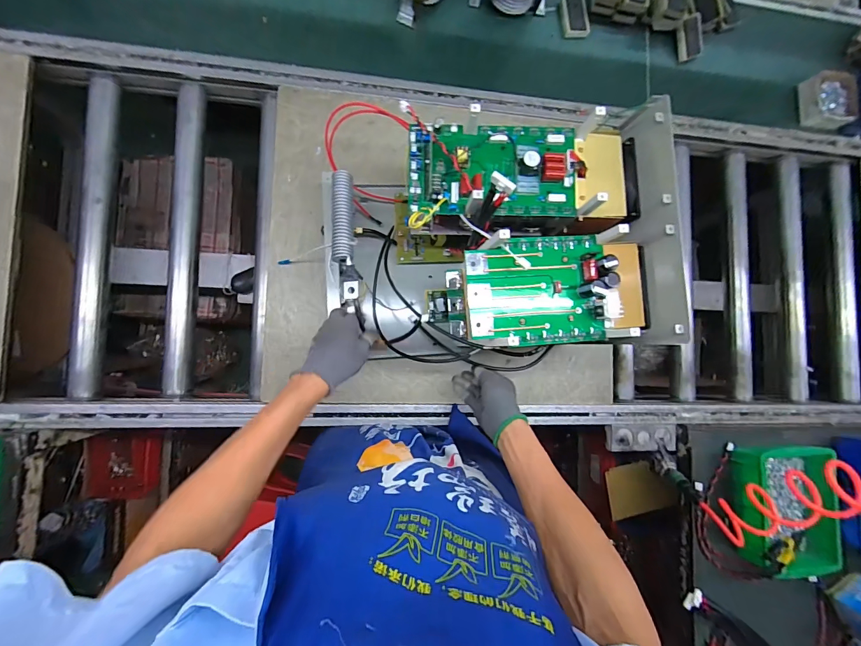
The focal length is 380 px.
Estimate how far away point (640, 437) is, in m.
0.793
